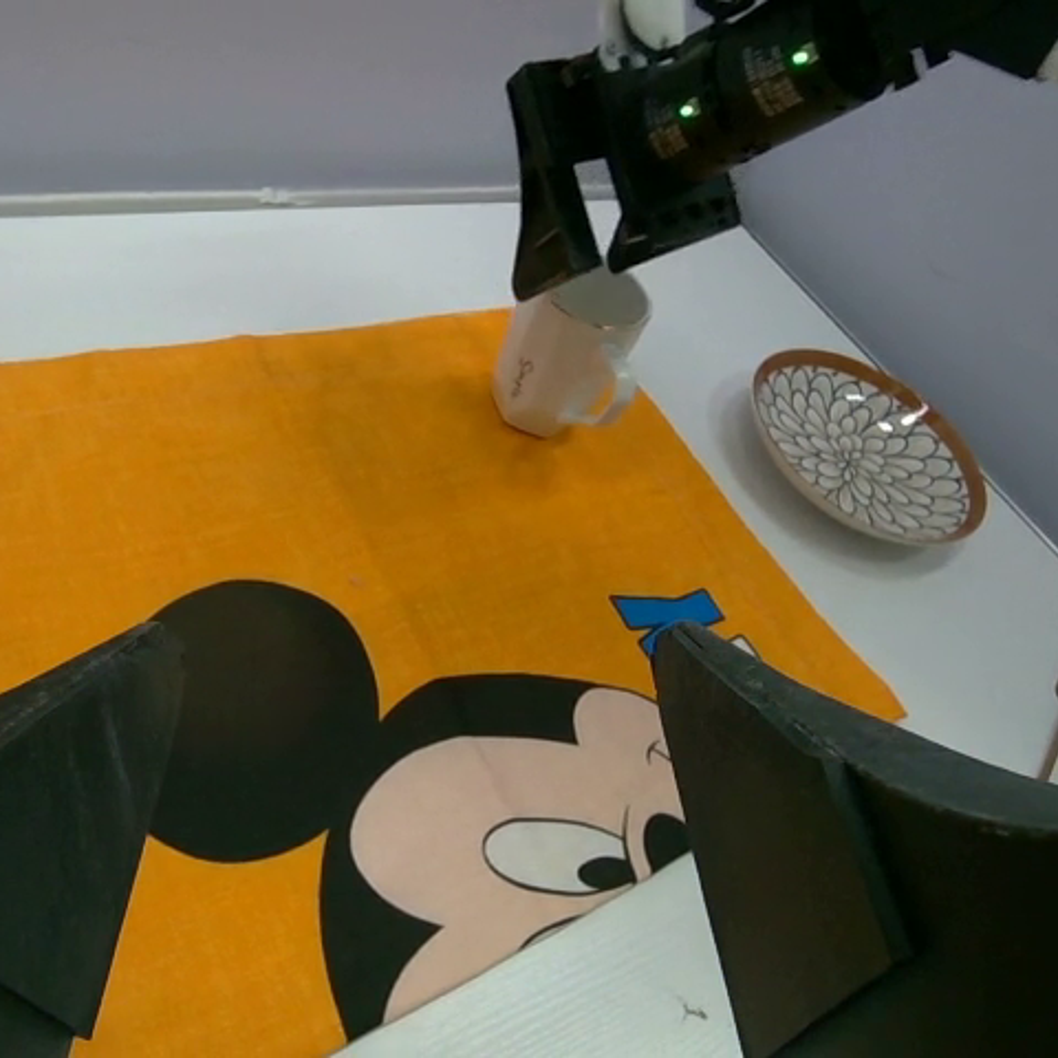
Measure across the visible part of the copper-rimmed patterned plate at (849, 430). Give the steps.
Real span ≈ 20.3 cm
Edge pixels: (763, 363), (968, 534)
Apparent span = sqrt((968 - 763)^2 + (534 - 363)^2) = 267 px
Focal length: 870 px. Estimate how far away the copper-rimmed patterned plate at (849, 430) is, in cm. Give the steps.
Distance from the camera = focal length * real span / apparent span = 870 * 20.3 / 267 = 66.1 cm
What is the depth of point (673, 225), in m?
0.428
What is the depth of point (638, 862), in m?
0.438
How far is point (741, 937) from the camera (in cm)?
11.0
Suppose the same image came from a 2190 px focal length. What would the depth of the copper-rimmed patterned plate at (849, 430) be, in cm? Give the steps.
Distance from the camera = focal length * real span / apparent span = 2190 * 20.3 / 267 = 166.5 cm
